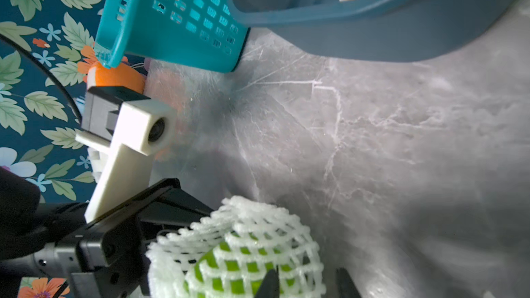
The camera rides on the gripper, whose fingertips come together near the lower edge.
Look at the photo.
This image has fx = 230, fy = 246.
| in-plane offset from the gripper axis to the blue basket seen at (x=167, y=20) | 0.111 meters to the left / 0.094 meters up |
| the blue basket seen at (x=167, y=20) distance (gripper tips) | 0.208 meters |
